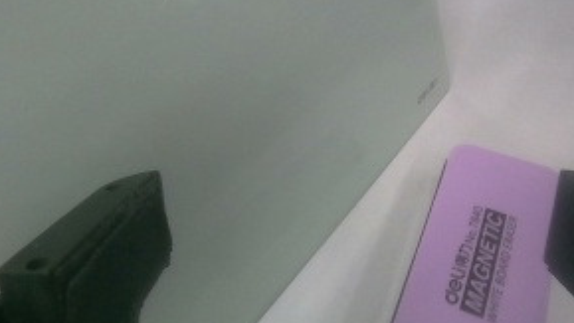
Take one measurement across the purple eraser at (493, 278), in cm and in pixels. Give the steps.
True size ≈ 5.1 cm
Opposite edges: (411, 269), (547, 284)
Size in pixels = √((547 − 411)² + (284 − 269)²) = 137 px
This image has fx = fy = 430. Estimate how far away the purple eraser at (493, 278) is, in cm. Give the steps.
Distance = focal length × true size / size in pixels = 430 × 5.1 / 137 = 16.0 cm
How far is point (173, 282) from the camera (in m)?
0.149
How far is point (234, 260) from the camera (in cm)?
16.7
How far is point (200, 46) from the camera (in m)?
0.135
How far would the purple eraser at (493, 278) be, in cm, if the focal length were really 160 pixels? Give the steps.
Distance = focal length × true size / size in pixels = 160 × 5.1 / 137 = 6.0 cm
